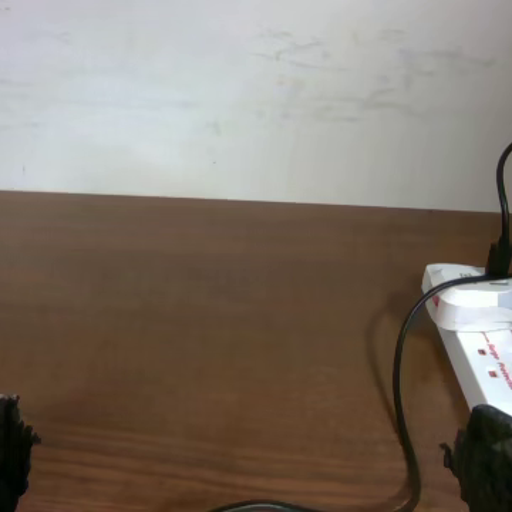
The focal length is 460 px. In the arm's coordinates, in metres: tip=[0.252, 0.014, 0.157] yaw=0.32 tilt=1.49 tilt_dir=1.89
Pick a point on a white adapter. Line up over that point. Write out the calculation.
White adapter: pixel (508, 374)
Spot straight below the gripper: below the image
Gap right in the image ~ 0.176 m
Gap up in the image ~ 0.164 m
Image right, in the arm's axes = (cos(yaw), sin(yaw)) = (cos(0.32), sin(0.32)) = (0.949, 0.315)
Image up, in the arm's axes = (-sin(yaw), cos(yaw)) = (-0.315, 0.949)
Move = gap right * image right + gap up * image up = 0.176 * (0.949, 0.315) + 0.164 * (-0.315, 0.949) = (0.115, 0.211) m
Goal = tip + move = (0.252, 0.014) + (0.115, 0.211) = (0.367, 0.225) m
Length of the move = sqrt(0.115**2 + 0.211**2) = 0.240 m
Lined up to begin with (within 0.02 m)? 0.240 >= 0.02, so no
